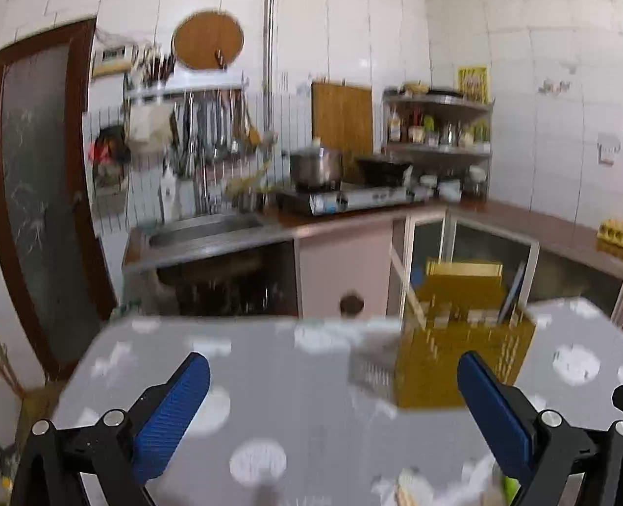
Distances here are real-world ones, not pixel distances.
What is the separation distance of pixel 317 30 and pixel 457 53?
106.4 cm

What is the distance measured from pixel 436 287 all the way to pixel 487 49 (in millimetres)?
2107

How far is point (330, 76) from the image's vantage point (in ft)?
5.16

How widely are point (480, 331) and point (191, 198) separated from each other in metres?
1.40

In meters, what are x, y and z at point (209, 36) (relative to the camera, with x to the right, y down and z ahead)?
(-0.521, -1.079, 1.159)

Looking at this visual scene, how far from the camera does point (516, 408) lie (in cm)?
6.3

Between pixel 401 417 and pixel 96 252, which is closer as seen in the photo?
pixel 401 417

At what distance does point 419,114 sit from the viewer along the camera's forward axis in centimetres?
175.3

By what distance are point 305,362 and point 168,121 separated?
117.9 centimetres

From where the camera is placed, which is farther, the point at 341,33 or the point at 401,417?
the point at 341,33

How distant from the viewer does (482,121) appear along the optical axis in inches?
65.77

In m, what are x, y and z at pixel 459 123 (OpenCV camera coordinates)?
(0.972, -0.890, 1.735)

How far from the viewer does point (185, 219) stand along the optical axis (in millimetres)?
1328

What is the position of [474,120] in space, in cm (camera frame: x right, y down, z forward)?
(108.6, -92.1, 171.1)

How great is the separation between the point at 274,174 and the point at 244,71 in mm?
590

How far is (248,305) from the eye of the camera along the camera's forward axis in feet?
4.97

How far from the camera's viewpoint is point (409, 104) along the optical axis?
175.4 centimetres

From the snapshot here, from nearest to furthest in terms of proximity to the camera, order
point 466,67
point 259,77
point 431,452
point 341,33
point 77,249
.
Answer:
1. point 431,452
2. point 77,249
3. point 259,77
4. point 341,33
5. point 466,67

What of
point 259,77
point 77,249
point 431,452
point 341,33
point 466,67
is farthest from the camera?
point 466,67

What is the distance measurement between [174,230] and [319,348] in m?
0.95

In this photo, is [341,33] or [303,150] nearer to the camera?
[303,150]

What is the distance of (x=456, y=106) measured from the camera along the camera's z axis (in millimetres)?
1681

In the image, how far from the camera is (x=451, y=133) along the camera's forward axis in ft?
5.50
